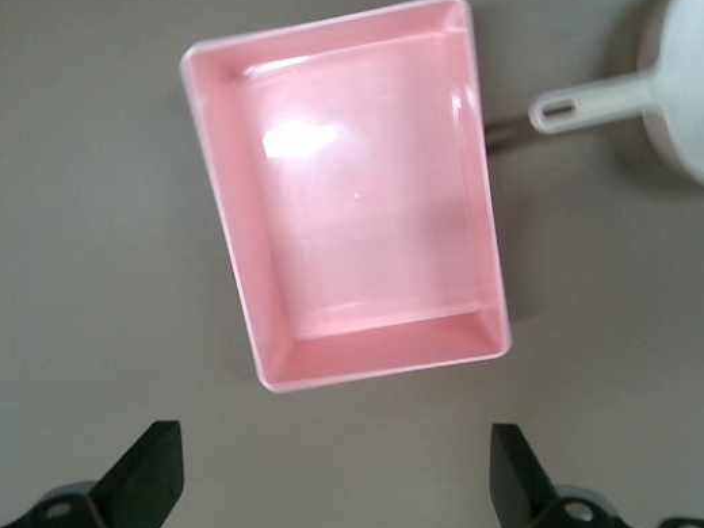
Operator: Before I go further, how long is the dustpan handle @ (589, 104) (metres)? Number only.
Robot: 0.12
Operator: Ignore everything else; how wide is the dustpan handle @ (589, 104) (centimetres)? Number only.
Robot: 4
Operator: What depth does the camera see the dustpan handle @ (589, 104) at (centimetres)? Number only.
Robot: 47
